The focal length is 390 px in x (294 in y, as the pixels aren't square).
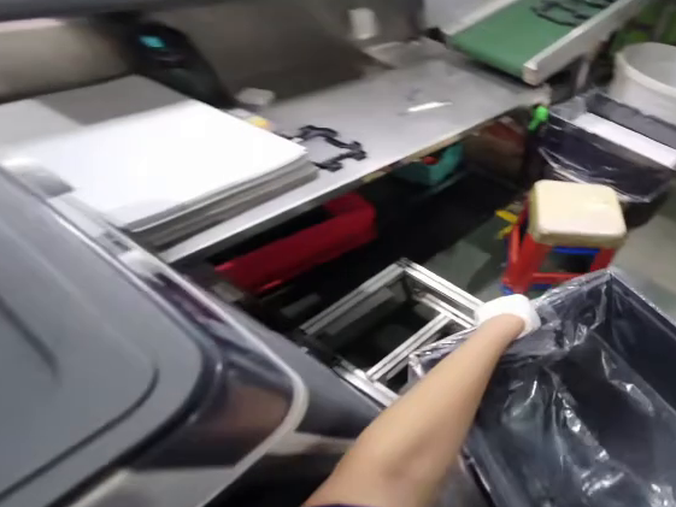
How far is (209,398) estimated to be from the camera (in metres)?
0.257

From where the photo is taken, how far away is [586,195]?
1.098 metres

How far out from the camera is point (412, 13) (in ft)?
4.447

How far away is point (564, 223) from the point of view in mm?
1101

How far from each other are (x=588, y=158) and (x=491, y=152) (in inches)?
18.94

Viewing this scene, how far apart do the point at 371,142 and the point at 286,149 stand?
0.209 m

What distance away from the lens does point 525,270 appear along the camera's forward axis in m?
1.295

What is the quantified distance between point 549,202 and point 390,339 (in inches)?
32.37

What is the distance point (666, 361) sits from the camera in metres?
0.506

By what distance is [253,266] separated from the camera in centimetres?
137.2

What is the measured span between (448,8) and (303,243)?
1174mm

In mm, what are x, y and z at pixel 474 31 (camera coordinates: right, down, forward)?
(363, -960, 1210)

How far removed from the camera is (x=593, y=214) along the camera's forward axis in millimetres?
1066

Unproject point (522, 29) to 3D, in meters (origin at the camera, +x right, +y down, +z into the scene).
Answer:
(0.507, -0.977, 1.141)

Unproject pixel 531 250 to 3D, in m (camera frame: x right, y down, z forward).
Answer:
(0.567, 0.006, 1.238)

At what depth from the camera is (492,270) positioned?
1.637 m

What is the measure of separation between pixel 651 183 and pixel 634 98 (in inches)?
20.59
